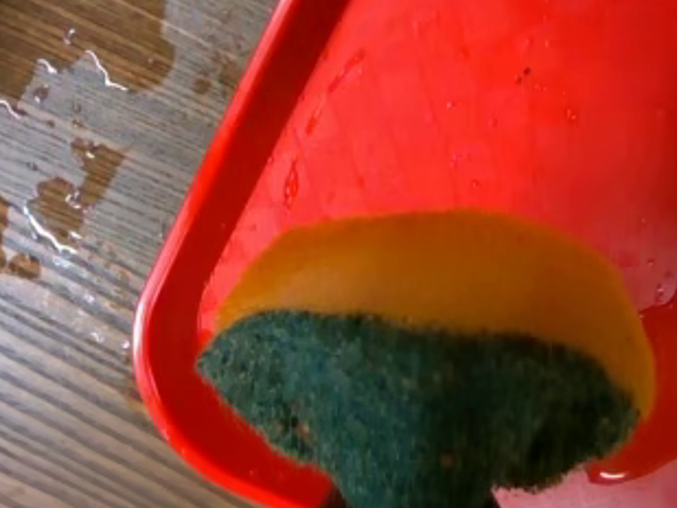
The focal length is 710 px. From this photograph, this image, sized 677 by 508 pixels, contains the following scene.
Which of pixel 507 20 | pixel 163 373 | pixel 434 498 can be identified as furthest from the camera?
pixel 163 373

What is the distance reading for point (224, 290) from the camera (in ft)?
0.68

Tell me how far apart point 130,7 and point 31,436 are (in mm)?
132

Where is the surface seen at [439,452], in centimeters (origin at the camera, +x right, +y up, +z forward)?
(1.0, -1.9, 6.8)

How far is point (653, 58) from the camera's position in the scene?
0.589 ft

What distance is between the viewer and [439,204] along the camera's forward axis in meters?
0.20

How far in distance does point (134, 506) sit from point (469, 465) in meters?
0.19

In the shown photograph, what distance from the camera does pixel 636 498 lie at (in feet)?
0.73

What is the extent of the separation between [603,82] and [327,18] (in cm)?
7.4

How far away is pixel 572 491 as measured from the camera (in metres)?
0.22

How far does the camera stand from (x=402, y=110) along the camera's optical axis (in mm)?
188

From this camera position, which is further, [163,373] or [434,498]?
[163,373]

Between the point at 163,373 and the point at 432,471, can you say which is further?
the point at 163,373

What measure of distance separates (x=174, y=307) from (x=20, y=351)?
54 mm

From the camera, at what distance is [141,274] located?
209 mm

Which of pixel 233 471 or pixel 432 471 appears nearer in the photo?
pixel 432 471

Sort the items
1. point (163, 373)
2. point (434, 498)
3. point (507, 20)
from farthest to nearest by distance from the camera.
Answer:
point (163, 373) → point (507, 20) → point (434, 498)

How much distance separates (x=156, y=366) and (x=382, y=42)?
106 mm

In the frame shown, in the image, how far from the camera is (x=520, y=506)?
22.6cm

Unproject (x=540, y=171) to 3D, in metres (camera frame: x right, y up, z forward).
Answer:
(0.056, 0.023, 0.191)

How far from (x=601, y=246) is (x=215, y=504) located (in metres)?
0.14

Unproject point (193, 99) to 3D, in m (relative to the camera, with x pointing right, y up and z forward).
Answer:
(-0.038, 0.041, 0.193)

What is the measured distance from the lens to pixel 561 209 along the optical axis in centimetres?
19.4
